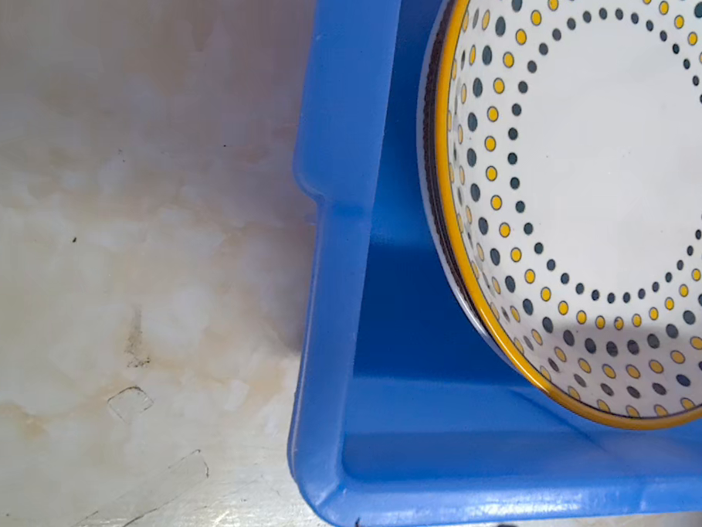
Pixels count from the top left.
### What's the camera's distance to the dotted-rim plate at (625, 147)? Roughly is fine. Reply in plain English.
Relative to the camera, the dotted-rim plate at (625, 147) sits at a depth of 21 centimeters.

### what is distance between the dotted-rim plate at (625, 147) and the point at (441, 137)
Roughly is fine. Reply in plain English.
Taking depth into account, the dotted-rim plate at (625, 147) and the point at (441, 137) are 11 centimeters apart.

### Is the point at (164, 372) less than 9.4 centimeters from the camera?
no

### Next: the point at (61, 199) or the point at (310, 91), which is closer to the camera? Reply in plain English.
Between the point at (61, 199) and the point at (310, 91), the one closer to the camera is the point at (310, 91).

